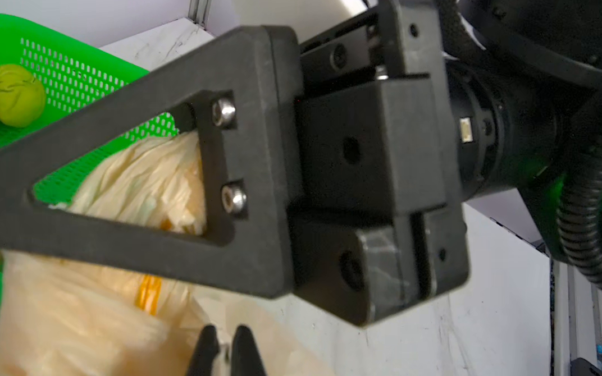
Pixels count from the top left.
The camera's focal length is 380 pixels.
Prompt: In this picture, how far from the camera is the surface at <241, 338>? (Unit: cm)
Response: 9.1 centimetres

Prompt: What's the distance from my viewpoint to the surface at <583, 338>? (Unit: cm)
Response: 55.4 centimetres

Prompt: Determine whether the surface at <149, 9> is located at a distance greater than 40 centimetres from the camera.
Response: Yes

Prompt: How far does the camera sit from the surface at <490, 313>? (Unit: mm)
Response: 520 millimetres

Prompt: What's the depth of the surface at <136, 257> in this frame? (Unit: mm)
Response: 88 millimetres

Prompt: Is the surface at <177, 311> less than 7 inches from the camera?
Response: Yes

